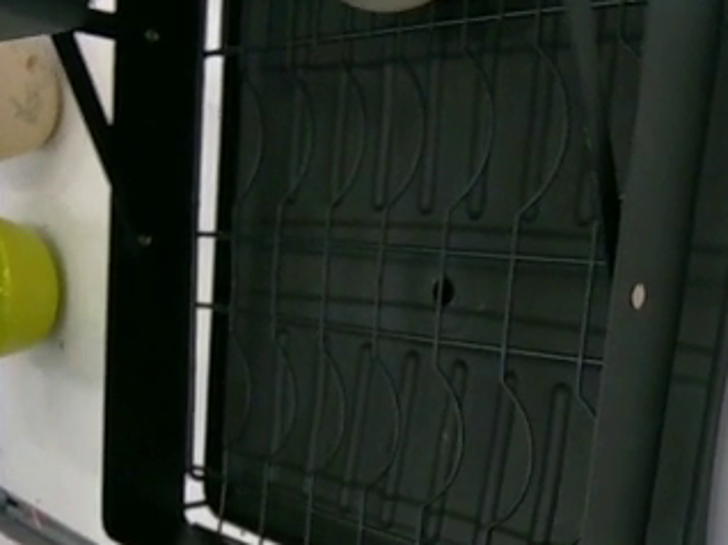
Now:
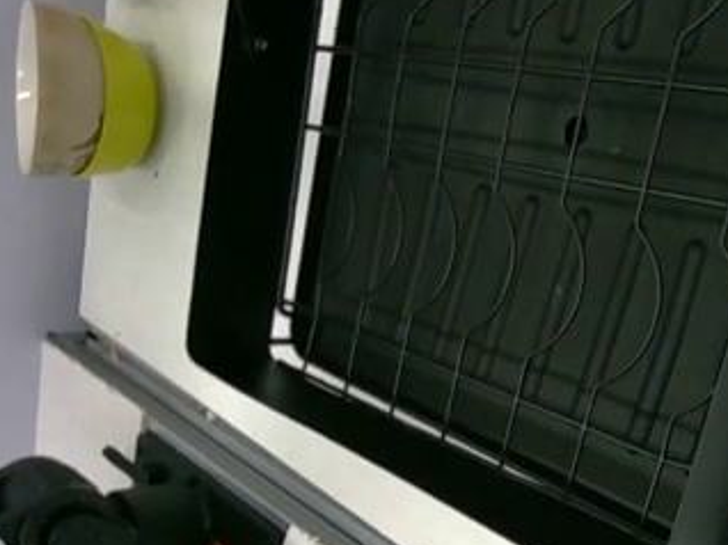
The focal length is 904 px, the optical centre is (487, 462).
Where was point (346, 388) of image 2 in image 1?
[261, 544]
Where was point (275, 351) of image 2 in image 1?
[190, 515]
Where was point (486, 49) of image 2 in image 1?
[354, 223]
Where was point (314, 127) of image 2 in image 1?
[205, 304]
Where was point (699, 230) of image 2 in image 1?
[561, 374]
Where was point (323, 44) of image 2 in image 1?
[205, 231]
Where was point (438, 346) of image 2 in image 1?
[343, 497]
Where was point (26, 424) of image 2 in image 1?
out of view
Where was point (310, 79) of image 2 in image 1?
[195, 262]
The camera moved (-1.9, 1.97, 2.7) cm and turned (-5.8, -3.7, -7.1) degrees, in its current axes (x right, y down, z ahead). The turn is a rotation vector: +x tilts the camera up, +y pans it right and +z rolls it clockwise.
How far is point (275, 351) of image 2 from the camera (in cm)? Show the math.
Match in image 1: (190, 515)
Lens distortion: small
Without the rotation = (190, 515) rotated by (5.8, 3.7, 7.1) degrees = (254, 391)
Disparity in y = 391 - 351 = 40 px
Pixels from centre = 391 - 462 = -71 px
Depth = (focal length × move down - pixels from centre × move ahead) / disparity = (904 × 1.97 - (-71) × 2.7) / 40 = (1780.88 - (-191.7)) / 40 = 1972.58 / 40 = 49.3 cm
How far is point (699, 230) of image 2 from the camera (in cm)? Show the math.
Match in image 1: (561, 374)
Lens distortion: small
Without the rotation = (561, 374) rotated by (5.8, 3.7, 7.1) degrees = (638, 293)
Disparity in y = 293 - 230 = 63 px
Pixels from centre = 293 - 462 = -169 px
Depth = (focal length × move down - pixels from centre × move ahead) / disparity = (904 × 1.97 - (-169) × 2.7) / 63 = (1780.88 - (-456.3)) / 63 = 2237.18 / 63 = 35.5 cm
